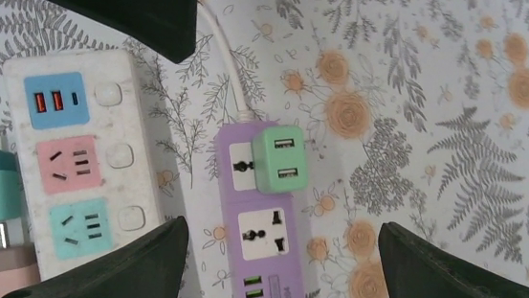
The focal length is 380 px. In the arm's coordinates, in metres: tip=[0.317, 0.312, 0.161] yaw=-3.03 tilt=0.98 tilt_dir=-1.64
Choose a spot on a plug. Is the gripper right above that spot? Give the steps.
Plug: pixel (278, 162)
Spot straight below the gripper: (239, 222)
Offset right in the image ~ 0.016 m
Offset up in the image ~ 0.037 m
Image right, in the arm's axes = (cos(yaw), sin(yaw)) = (cos(-3.03), sin(-3.03)) = (-0.994, -0.111)
Image up, in the arm's axes = (-sin(yaw), cos(yaw)) = (0.111, -0.994)
Move = offset right * image right + offset up * image up = 0.016 * (-0.994, -0.111) + 0.037 * (0.111, -0.994) = (-0.012, -0.039) m
Target = tip + move = (0.317, 0.312) + (-0.012, -0.039) = (0.305, 0.273) m
Length of the move = sqrt((-0.012)**2 + (-0.039)**2) = 0.041 m
Lined up (within 0.02 m)? 0.041 >= 0.02, so no
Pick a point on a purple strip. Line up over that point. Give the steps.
Purple strip: pixel (261, 268)
Spot straight below the gripper: (239, 222)
Offset right in the image ~ 0.017 m
Offset up in the image ~ -0.032 m
Image right, in the arm's axes = (cos(yaw), sin(yaw)) = (cos(-3.03), sin(-3.03)) = (-0.994, -0.111)
Image up, in the arm's axes = (-sin(yaw), cos(yaw)) = (0.111, -0.994)
Move = offset right * image right + offset up * image up = 0.017 * (-0.994, -0.111) + (-0.032) * (0.111, -0.994) = (-0.020, 0.030) m
Target = tip + move = (0.317, 0.312) + (-0.020, 0.030) = (0.297, 0.342) m
Length of the move = sqrt((-0.020)**2 + 0.030**2) = 0.036 m
Lined up already (within 0.02 m)? 0.036 >= 0.02, so no
